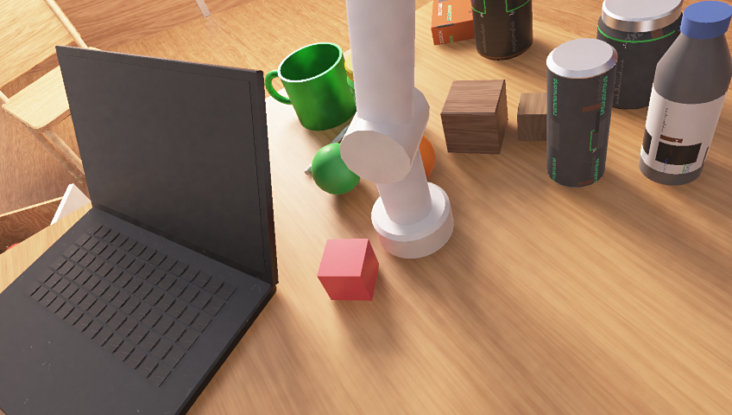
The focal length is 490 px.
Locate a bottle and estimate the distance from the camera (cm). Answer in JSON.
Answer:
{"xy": [688, 96], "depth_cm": 38.1}

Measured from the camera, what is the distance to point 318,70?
0.68 metres

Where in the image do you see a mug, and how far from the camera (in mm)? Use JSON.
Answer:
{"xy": [317, 93], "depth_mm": 608}

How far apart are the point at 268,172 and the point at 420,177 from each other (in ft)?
0.44

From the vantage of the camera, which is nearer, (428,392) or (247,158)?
(428,392)

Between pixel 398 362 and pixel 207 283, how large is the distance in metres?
0.22

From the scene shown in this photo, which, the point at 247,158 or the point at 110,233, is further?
the point at 110,233

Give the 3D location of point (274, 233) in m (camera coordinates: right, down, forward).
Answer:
(-0.087, 0.024, 0.465)

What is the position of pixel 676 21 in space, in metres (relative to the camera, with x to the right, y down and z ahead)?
(0.291, -0.175, 0.461)

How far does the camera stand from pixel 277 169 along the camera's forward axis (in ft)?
2.04

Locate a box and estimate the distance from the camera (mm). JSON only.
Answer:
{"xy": [451, 21], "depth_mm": 692}

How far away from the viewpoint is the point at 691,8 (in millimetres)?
362

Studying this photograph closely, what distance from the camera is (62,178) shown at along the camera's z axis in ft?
7.77

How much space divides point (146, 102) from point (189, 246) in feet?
0.53

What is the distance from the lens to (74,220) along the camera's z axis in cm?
66.6

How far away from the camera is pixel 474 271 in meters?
0.45

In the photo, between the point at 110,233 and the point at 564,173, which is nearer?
the point at 564,173

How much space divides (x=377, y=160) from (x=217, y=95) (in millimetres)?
163

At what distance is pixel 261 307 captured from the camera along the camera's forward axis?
475 millimetres

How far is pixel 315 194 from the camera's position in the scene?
571 millimetres

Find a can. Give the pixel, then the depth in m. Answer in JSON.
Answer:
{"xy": [579, 110], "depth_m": 0.406}
